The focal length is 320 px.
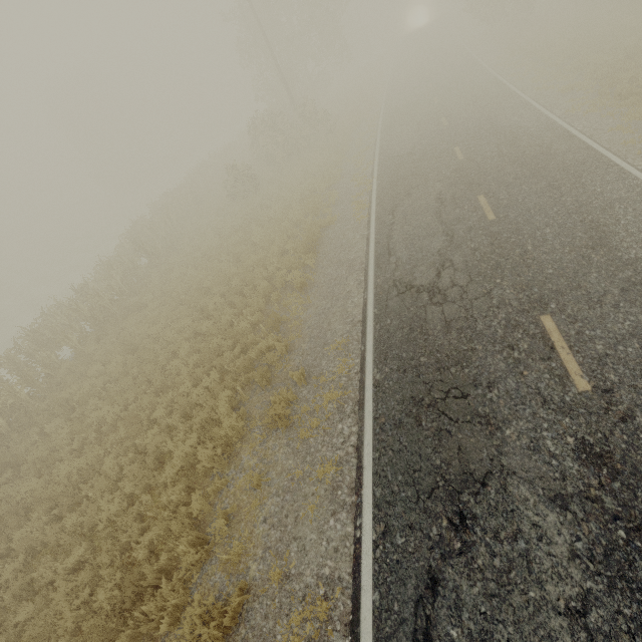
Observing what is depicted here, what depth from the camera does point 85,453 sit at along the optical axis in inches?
359

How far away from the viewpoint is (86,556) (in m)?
6.68

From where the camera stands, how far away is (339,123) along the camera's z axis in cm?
2617

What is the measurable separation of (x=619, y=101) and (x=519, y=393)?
13.8 metres

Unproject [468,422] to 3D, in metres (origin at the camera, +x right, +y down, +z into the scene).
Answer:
(2.55, 1.76, 5.54)

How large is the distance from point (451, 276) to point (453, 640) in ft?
22.7

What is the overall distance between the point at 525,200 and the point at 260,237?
34.5 feet

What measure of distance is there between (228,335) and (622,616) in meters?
9.86

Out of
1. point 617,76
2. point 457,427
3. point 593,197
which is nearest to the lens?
point 457,427

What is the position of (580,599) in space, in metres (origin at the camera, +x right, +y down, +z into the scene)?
(2.96, 3.18, 3.66)

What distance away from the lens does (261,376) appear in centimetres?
824

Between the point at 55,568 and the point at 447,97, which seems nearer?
the point at 55,568

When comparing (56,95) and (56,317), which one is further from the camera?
(56,95)

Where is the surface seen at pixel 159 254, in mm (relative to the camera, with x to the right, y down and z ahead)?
(-9412, -3900, 18766)

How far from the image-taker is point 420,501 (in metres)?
5.01

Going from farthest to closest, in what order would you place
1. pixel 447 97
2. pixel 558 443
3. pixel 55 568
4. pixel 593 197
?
pixel 447 97, pixel 593 197, pixel 55 568, pixel 558 443

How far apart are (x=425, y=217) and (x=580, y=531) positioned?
9195mm

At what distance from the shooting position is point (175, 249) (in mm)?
19906

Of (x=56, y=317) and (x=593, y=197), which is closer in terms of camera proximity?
(x=593, y=197)

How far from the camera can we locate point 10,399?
11.2 meters
